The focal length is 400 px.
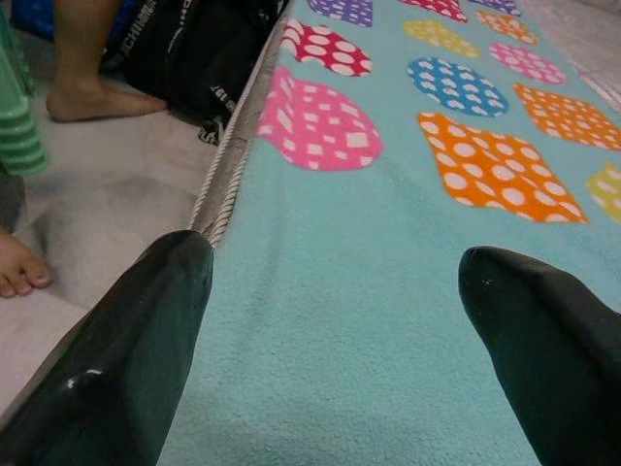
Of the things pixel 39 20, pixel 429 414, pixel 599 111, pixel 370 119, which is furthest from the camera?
pixel 39 20

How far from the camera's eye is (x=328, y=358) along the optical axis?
0.189 metres

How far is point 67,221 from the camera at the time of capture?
2.449 ft

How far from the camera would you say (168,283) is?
7.4cm

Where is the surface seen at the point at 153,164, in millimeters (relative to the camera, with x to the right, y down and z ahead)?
(-355, -146, 867)

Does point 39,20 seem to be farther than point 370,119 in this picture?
Yes

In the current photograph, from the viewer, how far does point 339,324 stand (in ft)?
0.667

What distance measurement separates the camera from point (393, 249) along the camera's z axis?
0.252m

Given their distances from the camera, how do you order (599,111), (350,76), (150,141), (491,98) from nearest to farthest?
(350,76) → (491,98) → (599,111) → (150,141)

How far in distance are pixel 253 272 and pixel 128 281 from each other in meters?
0.140

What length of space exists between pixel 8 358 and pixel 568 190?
736 mm

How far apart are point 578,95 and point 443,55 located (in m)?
0.216

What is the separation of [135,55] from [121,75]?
0.281ft

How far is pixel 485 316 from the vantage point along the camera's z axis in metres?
0.092

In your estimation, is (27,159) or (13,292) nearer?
(13,292)

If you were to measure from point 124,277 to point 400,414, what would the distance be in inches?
5.84

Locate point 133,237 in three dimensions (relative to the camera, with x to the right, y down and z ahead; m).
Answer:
(-0.349, 0.012, 0.756)

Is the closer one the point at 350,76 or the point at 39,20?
the point at 350,76

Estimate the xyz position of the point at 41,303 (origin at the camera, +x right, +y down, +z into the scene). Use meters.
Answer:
(-0.439, 0.116, 0.630)

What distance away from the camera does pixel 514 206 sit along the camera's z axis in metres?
0.325

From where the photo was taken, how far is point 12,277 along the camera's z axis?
0.621 m

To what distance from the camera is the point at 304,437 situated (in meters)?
0.164

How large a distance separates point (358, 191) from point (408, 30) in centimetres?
41.0
